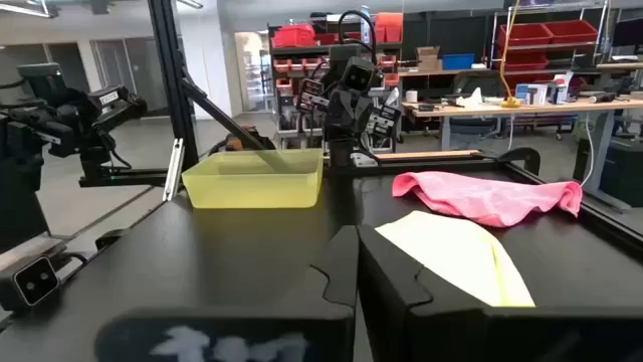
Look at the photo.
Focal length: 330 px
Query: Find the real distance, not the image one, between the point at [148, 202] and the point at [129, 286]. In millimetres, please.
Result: ~2920 millimetres
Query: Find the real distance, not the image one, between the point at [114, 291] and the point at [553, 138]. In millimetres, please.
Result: ~4560 millimetres
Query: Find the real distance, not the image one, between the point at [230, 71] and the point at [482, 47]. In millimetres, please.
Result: ~3279 millimetres
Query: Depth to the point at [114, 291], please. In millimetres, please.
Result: ~385 millimetres
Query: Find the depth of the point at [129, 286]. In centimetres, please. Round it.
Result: ~39 centimetres
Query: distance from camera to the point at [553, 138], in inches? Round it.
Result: ~150 inches
